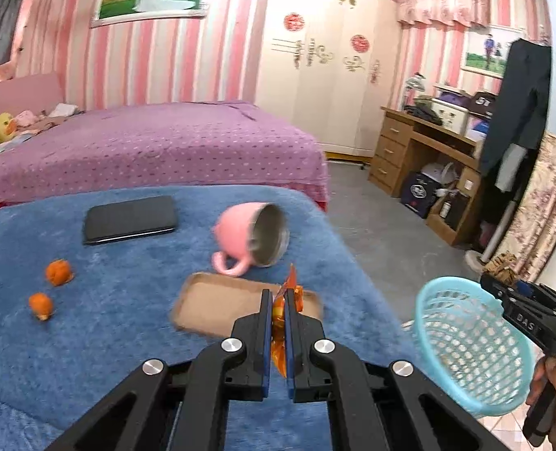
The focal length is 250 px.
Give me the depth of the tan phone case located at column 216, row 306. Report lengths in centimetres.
Around 24.8 centimetres.

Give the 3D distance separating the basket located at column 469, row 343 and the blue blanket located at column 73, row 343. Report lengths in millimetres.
Around 603 millimetres.

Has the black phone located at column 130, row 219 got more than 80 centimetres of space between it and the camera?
Nope.

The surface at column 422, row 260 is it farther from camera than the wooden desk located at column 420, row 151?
Nope.

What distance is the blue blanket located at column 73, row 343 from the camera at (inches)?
Around 6.6 inches.

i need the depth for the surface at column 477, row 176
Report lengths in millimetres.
Around 1227 millimetres.

